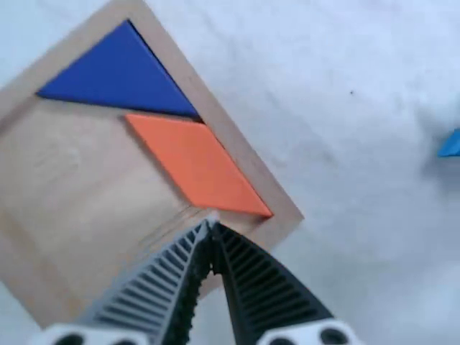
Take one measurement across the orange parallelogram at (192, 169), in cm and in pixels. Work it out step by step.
Real span ≈ 2.7 cm
Edge pixels: (174, 184), (223, 146)
Apparent span = sqrt((223 - 174)^2 + (184 - 146)^2) = 62 px
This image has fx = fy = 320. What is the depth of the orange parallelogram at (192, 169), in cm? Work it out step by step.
Distance = focal length * real span / apparent span = 320 * 2.7 / 62 = 13.9 cm
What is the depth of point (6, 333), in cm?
14.7
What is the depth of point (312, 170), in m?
0.145
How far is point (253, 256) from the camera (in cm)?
10.3
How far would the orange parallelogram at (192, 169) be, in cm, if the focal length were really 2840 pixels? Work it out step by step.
Distance = focal length * real span / apparent span = 2840 * 2.7 / 62 = 123.7 cm
